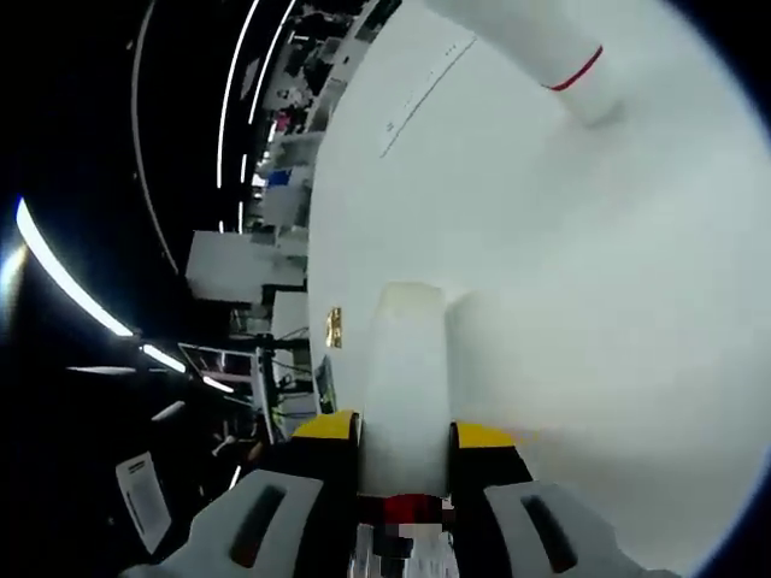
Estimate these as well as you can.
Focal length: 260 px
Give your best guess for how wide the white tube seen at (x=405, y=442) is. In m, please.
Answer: 0.035 meters.
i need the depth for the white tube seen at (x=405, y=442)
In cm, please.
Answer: 8.7 centimeters.
